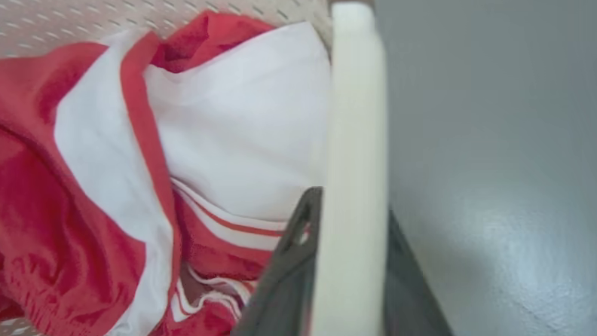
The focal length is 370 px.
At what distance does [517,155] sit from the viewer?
0.18 m

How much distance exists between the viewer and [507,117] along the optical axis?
0.598 feet

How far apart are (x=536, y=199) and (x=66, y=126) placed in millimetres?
220

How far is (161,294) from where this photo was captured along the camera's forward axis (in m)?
0.18

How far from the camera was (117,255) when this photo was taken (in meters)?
0.18

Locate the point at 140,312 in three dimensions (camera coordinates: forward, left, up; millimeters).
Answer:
(179, 74, -68)

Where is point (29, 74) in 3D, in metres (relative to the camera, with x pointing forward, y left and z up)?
(0.182, 0.129, 0.045)

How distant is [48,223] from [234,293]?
3.76 inches

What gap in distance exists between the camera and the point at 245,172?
0.542 ft

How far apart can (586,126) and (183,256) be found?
0.21 meters

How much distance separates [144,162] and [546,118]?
7.63 inches

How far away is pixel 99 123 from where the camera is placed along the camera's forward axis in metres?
0.16

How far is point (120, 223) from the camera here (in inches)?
6.77

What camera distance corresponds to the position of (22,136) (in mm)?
185

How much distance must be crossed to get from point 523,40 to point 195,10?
16.3 cm

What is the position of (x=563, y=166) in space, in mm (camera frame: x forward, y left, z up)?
(175, -133, 1)

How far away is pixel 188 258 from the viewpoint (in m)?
0.18

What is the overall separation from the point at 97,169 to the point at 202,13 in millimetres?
84
